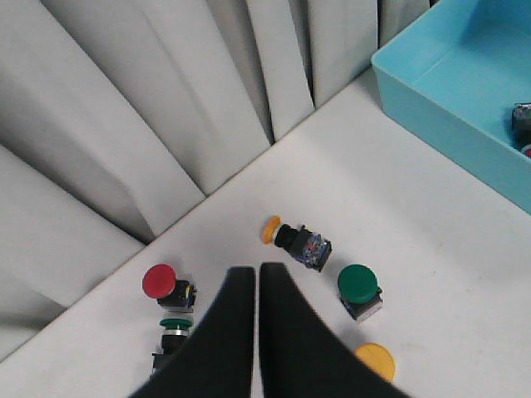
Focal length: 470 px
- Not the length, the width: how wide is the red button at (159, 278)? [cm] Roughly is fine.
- The estimated width of the red button at (159, 278) is 4 centimeters.
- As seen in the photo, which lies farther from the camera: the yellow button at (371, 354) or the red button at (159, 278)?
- Between the yellow button at (371, 354) and the red button at (159, 278), the greater distance from the camera belongs to the red button.
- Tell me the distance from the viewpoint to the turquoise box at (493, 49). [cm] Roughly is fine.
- The turquoise box at (493, 49) is at a depth of 65 centimeters.
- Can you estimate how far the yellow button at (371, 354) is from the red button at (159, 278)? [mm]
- A straight line from the red button at (159, 278) to the yellow button at (371, 354) would be 239 millimeters long.
